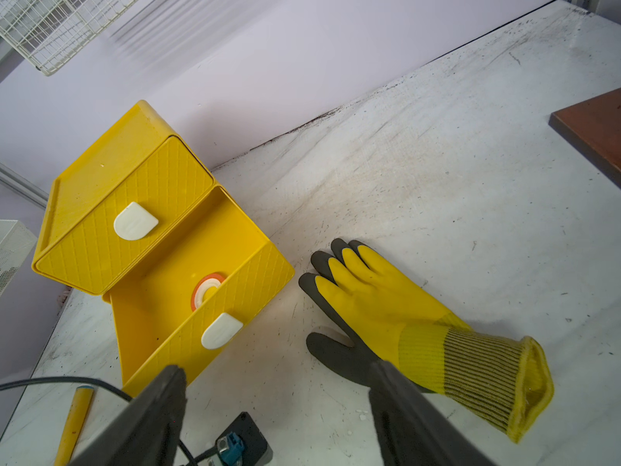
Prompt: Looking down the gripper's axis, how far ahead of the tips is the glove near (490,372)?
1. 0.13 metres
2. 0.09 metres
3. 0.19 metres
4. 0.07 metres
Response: 4

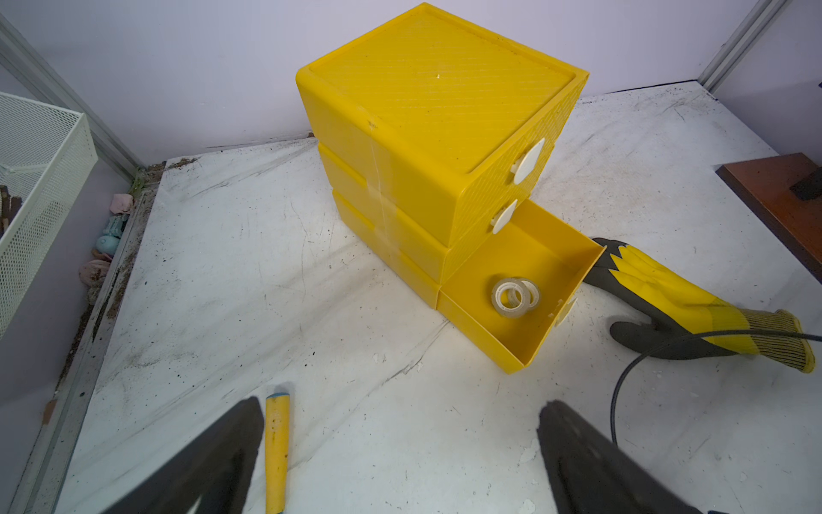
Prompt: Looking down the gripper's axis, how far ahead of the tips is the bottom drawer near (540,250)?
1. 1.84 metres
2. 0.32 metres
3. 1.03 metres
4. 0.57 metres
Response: 2

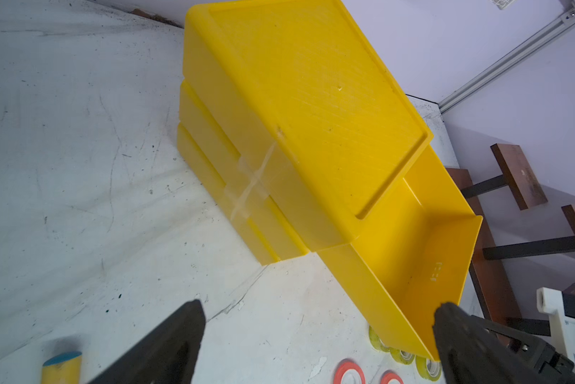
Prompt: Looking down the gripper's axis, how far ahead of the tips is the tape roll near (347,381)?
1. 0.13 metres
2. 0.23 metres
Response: 1

